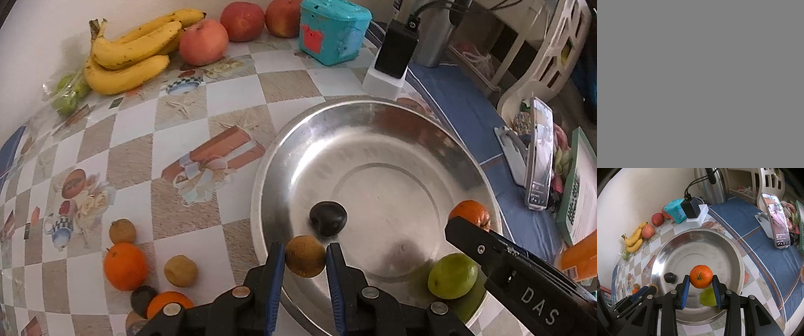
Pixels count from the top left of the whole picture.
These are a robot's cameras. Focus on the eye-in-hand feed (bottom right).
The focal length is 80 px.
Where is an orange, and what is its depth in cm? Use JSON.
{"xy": [701, 276], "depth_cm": 10.9}
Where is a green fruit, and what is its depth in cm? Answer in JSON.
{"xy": [708, 296], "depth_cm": 12.7}
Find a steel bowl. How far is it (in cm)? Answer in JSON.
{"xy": [700, 240], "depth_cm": 21.9}
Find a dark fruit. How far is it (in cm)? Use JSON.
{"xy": [669, 277], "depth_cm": 18.5}
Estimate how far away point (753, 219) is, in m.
0.207
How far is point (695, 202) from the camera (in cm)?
20.8
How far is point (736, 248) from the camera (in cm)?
15.0
